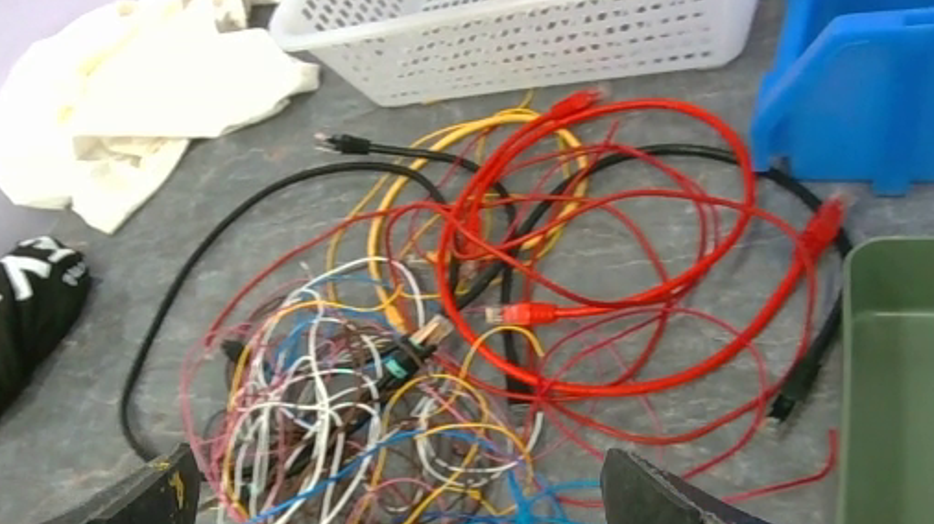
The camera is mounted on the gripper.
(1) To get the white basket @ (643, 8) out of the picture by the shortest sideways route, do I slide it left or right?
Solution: right
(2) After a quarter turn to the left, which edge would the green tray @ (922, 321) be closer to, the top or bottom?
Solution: top
